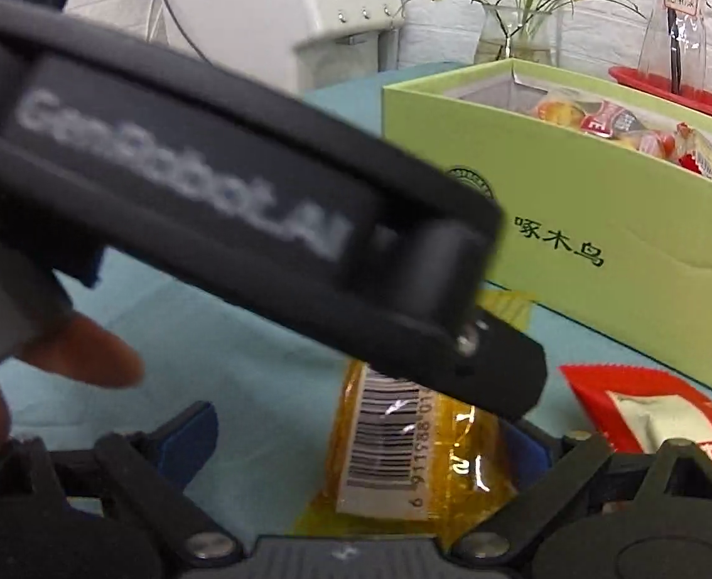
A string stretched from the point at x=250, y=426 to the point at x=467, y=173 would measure 6 in.
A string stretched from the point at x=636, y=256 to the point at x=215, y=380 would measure 7 in.
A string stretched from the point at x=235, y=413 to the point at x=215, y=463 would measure 1 in.
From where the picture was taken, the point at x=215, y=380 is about 8 in away.
